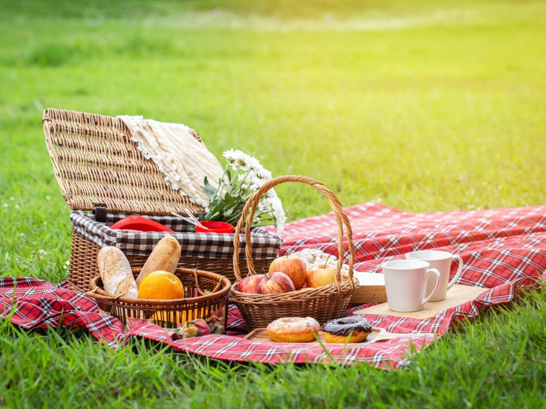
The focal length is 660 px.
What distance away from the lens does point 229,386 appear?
2.05 metres

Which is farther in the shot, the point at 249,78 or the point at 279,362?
the point at 249,78

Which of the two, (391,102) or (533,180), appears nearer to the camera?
(533,180)

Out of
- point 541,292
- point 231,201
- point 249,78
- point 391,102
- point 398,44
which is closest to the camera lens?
point 541,292

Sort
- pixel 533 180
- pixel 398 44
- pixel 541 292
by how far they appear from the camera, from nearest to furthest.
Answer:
pixel 541 292, pixel 533 180, pixel 398 44

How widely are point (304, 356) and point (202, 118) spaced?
20.2 feet

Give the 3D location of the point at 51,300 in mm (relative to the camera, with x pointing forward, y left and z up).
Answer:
(2456, 829, -362)

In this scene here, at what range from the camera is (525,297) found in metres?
2.64

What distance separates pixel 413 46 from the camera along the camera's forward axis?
14990 mm

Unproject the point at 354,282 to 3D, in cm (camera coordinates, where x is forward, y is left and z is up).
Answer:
(261, -32, -31)

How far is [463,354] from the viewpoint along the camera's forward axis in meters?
2.03

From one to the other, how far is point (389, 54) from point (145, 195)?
11461mm

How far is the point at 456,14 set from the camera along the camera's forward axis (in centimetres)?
2001

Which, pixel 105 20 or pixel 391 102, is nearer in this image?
pixel 391 102

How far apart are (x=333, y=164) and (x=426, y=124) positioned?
2396 mm

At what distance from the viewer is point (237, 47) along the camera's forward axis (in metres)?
13.8

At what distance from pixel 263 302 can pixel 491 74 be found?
10.9 metres

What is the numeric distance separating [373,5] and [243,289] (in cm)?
2092

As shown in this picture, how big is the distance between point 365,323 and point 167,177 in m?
1.60

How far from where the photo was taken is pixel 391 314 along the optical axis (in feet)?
8.66

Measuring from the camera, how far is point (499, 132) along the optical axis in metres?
7.77

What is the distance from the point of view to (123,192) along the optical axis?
3385mm

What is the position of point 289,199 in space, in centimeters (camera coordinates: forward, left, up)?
(514, -13, 4)
